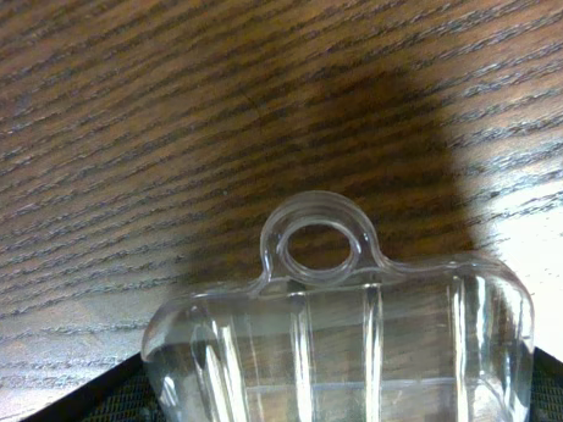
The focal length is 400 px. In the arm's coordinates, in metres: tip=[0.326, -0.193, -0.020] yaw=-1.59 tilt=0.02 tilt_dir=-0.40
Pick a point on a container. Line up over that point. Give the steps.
Container: at (373, 348)
Where the gripper would land: (339, 363)
Error right in the picture ~ 0.006 m
Error up in the picture ~ 0.019 m
Picture right, in the arm's axes = (cos(yaw), sin(yaw)) = (cos(-1.59), sin(-1.59)) = (-0.019, -1.000)
Picture up, in the arm's axes = (-sin(yaw), cos(yaw)) = (1.000, -0.019)
Move = error right * picture right + error up * picture up = 0.006 * (-0.019, -1.000) + 0.019 * (1.000, -0.019) = (0.019, -0.006) m
New position = tip + move = (0.326, -0.193) + (0.019, -0.006) = (0.345, -0.199) m
Distance to move = sqrt(0.019**2 + (-0.006)**2) = 0.01992 m
Lined up before the move (within 0.02 m)? 0.01992 < 0.02, so yes
